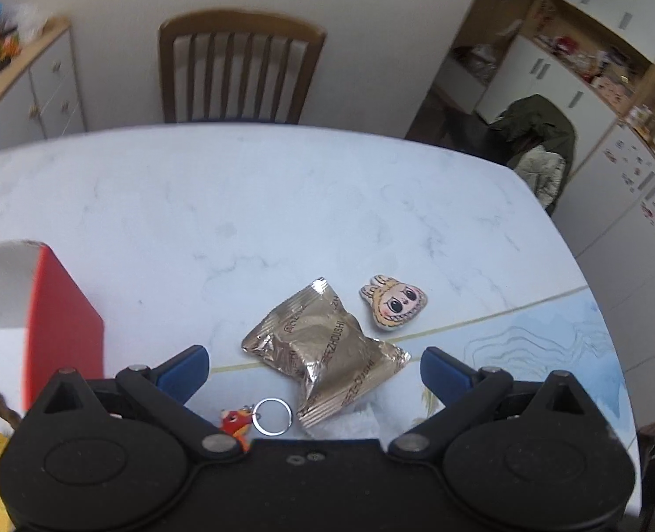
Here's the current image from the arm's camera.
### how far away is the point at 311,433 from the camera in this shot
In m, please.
0.21 metres.

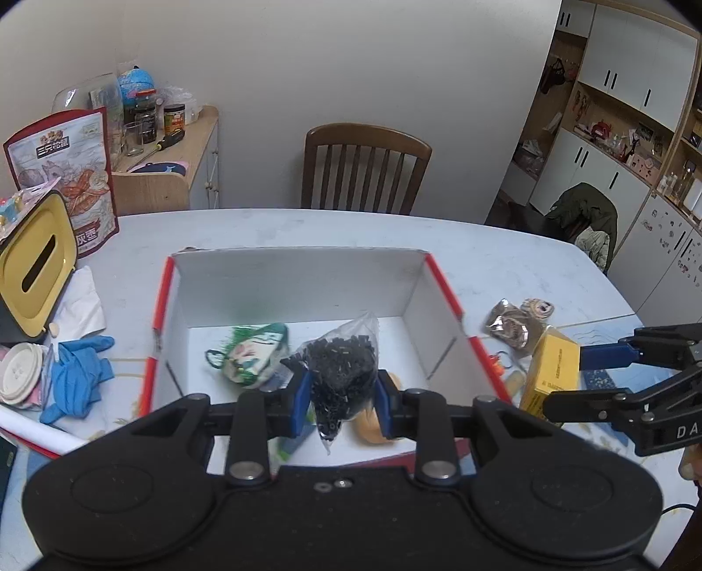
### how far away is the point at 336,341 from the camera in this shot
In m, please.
0.15 metres.

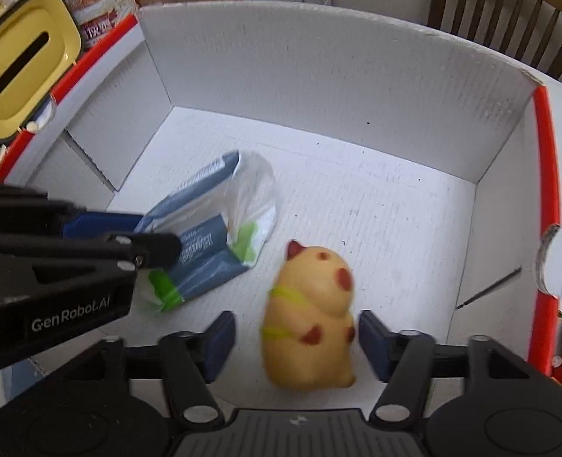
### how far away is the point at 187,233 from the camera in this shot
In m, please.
0.18 metres.

